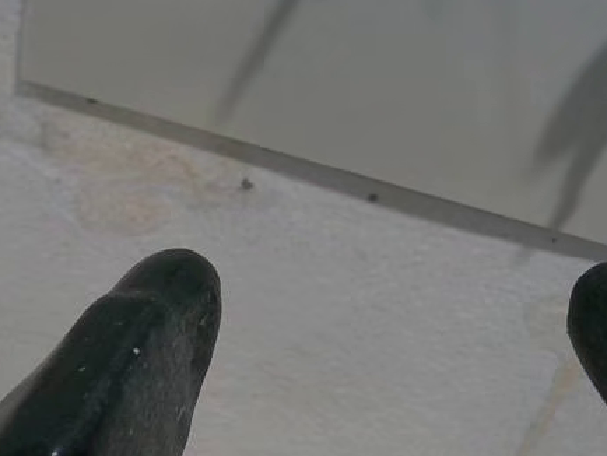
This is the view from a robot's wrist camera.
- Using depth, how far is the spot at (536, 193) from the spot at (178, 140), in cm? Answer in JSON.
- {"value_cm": 14.3}
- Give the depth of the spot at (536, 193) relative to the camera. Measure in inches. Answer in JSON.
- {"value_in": 8.7}
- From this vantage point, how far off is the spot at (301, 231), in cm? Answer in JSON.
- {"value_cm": 23.6}
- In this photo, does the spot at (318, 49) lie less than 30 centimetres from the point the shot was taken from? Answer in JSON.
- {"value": true}
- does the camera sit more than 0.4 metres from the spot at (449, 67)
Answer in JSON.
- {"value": false}
